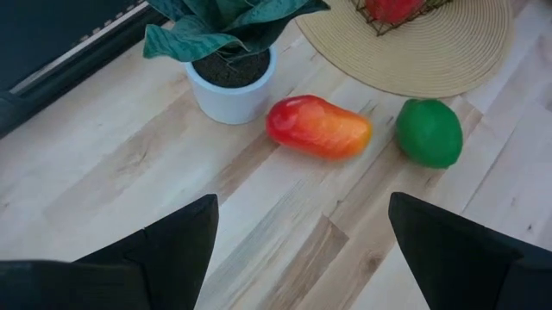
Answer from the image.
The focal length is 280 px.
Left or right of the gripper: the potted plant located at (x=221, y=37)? Left, that's it.
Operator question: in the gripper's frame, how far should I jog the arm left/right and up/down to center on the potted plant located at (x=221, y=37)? Move 45 mm to the left and 66 mm up.
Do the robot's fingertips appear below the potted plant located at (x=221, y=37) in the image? Yes.
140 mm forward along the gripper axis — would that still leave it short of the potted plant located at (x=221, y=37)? No.
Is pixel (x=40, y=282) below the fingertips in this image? Yes.
